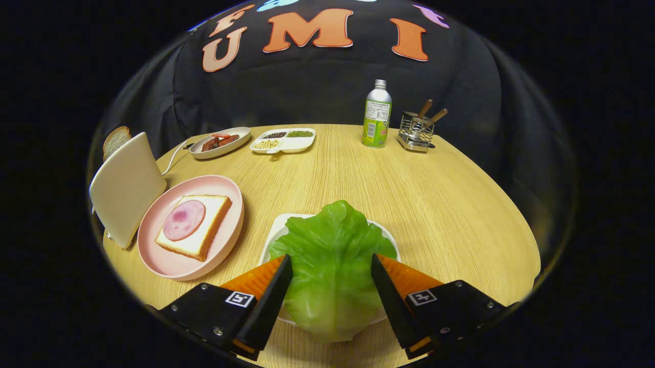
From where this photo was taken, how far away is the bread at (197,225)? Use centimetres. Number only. 15.7
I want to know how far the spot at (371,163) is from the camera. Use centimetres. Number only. 35.9
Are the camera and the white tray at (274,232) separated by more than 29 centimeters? no
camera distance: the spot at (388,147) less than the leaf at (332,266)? no
